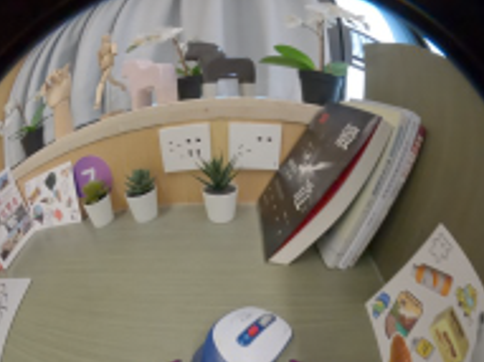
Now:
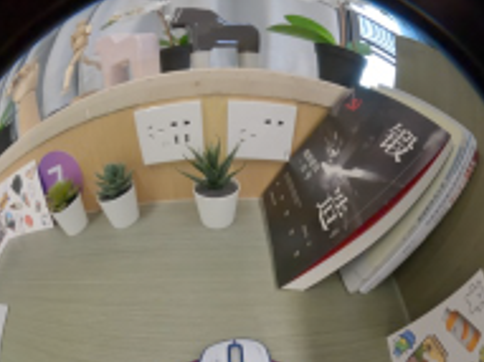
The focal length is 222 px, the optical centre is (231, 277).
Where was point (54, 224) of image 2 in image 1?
[83, 217]
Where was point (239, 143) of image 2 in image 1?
[237, 155]
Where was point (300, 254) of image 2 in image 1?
[281, 232]
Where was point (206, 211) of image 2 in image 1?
[212, 208]
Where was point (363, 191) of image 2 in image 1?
[323, 176]
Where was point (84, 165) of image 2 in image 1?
[115, 170]
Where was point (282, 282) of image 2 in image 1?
[268, 256]
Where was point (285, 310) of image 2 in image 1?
[271, 277]
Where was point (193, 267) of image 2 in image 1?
[199, 247]
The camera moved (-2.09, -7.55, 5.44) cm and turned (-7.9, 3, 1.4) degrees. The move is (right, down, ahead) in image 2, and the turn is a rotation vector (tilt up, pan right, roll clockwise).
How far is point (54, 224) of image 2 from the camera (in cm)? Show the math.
Match in image 1: (83, 217)
Lens distortion: too large to triangulate
Estimated depth ≈ 31.7 cm
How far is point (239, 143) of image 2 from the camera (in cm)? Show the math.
Match in image 1: (237, 155)
Lens distortion: too large to triangulate
Estimated depth ≈ 25.3 cm
